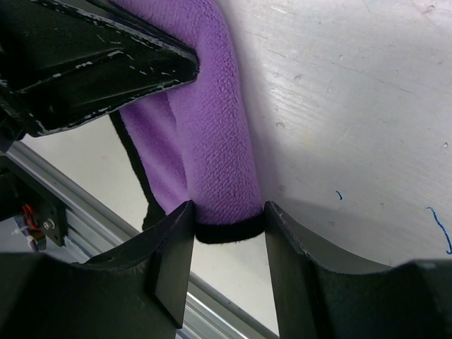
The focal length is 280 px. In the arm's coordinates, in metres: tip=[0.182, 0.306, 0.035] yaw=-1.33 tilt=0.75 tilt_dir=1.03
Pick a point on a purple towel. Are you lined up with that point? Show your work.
Purple towel: at (187, 131)
Going straight down, the gripper lands at: (229, 207)
Offset right in the picture ≈ -0.022 m
Offset up in the picture ≈ 0.039 m
Picture right, in the arm's axes = (cos(yaw), sin(yaw)) = (cos(-1.33), sin(-1.33)) = (0.238, -0.971)
Picture up, in the arm's axes = (-sin(yaw), cos(yaw)) = (0.971, 0.238)
Move = offset right × picture right + offset up × picture up = -0.022 × (0.238, -0.971) + 0.039 × (0.971, 0.238) = (0.033, 0.031) m
Goal = tip + move = (0.182, 0.306) + (0.033, 0.031) = (0.215, 0.337) m
Distance to move = √(0.033² + 0.031²) = 0.045 m
Lined up (within 0.02 m)? 0.045 ≥ 0.02, so no
